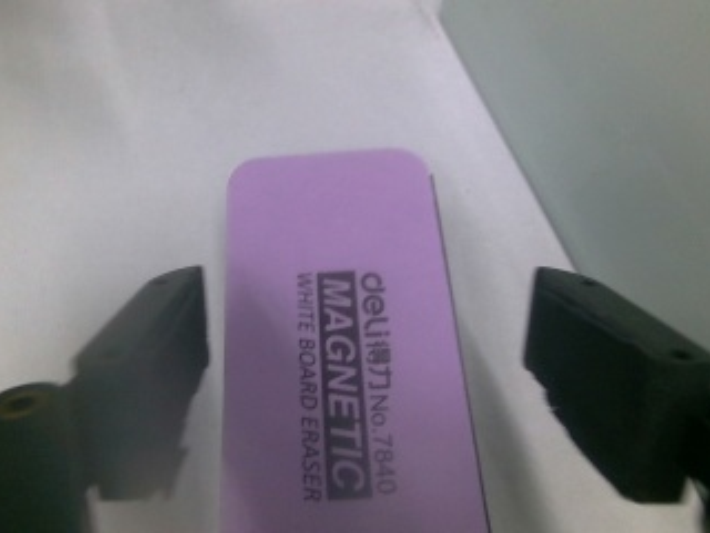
<question>From where this photo was taken, how far away is the spot at column 427, row 491? Use a full sentence.</question>
<answer>The spot at column 427, row 491 has a depth from the camera of 7.5 cm.</answer>
<question>Say the depth of the spot at column 229, row 223. Use a full sentence.</question>
<answer>Seen from the camera, the spot at column 229, row 223 lies at a depth of 9.3 cm.</answer>
<question>Give me the range from the camera to the spot at column 198, row 147. Use a full sentence.</question>
<answer>In camera coordinates, the spot at column 198, row 147 has a depth of 15.6 cm.</answer>
<question>How far off is the spot at column 36, row 123 from whoever took this picture? Use a full sentence.</question>
<answer>Seen from the camera, the spot at column 36, row 123 lies at a depth of 15.9 cm.</answer>
